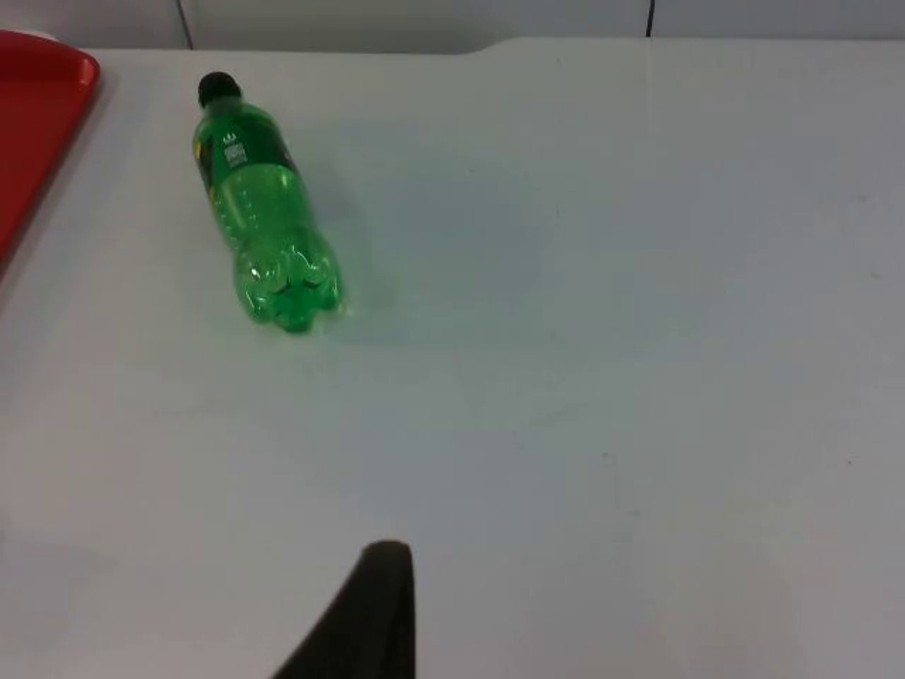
From where the picture was taken, the bottle @ (287, 272) is about twenty inches away.
The red tray @ (48, 78) appears at a camera distance of twenty-eight inches.
For the bottle @ (287, 272), the width is two inches.
